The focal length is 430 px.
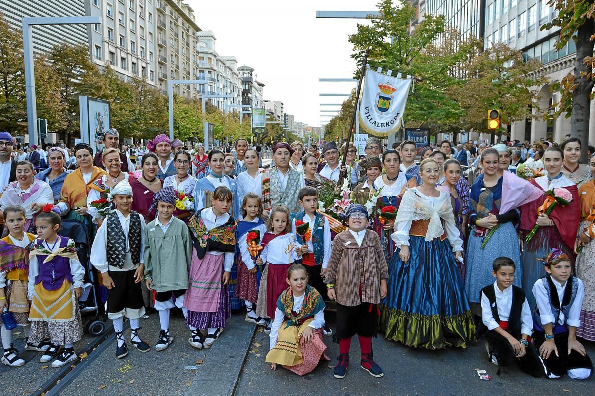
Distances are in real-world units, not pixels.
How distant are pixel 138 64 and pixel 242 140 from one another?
51297mm

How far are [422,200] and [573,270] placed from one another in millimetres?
1867

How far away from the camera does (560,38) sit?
6.93m

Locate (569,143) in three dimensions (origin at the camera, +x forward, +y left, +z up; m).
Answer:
(4.74, -2.98, 0.59)

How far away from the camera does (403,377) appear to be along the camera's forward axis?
12.7 ft

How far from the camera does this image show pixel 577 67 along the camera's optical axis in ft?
24.6

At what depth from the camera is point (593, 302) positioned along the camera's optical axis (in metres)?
4.29

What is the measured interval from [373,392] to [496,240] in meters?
2.07

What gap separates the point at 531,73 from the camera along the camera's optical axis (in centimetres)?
3141

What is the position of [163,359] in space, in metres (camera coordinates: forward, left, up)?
(4.22, 1.30, -1.57)

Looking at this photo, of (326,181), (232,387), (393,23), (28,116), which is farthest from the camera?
(393,23)

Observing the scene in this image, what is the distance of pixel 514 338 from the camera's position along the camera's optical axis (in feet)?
12.8

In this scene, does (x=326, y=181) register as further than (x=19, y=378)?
Yes

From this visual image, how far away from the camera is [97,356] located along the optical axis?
428 cm

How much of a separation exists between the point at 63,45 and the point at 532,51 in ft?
117

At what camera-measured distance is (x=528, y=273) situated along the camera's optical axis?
4.65m

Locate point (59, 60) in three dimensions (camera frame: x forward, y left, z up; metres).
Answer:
(26.08, 14.30, 8.27)

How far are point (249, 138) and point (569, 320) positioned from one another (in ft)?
227

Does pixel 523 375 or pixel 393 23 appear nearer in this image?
pixel 523 375

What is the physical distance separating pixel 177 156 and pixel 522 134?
133ft

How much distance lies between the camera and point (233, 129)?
5762 centimetres

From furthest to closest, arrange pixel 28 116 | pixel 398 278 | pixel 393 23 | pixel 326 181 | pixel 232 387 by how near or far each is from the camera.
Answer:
pixel 393 23
pixel 28 116
pixel 326 181
pixel 398 278
pixel 232 387

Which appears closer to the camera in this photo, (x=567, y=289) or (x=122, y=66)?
(x=567, y=289)
